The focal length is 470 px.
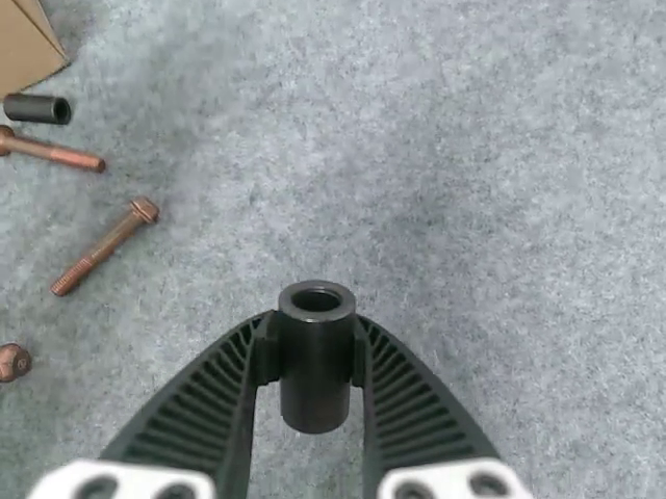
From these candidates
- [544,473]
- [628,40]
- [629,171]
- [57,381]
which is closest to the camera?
[544,473]

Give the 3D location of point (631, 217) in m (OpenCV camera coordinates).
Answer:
(0.171, -0.019, 0.280)

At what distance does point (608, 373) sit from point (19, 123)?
1.293 ft

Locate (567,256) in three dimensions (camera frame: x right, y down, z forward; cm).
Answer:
(13.1, 0.4, 27.4)

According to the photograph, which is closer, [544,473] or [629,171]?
[544,473]

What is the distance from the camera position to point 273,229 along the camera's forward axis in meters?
0.28

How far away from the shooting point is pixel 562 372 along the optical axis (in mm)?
255

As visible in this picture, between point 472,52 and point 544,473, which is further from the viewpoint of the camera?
point 472,52

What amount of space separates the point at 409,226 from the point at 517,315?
80mm

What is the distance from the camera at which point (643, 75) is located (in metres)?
0.31

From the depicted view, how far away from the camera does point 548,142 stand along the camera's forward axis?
0.30 m

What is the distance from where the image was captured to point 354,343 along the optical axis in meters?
0.12

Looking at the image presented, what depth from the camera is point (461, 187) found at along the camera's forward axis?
289 mm

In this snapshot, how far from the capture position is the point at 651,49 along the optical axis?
0.32m

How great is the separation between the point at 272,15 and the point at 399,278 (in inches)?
8.23

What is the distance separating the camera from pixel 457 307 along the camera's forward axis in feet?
0.88

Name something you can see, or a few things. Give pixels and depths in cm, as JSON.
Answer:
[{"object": "sleeve", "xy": [315, 359], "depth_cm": 12.0}]

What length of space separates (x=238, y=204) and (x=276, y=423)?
0.13 metres
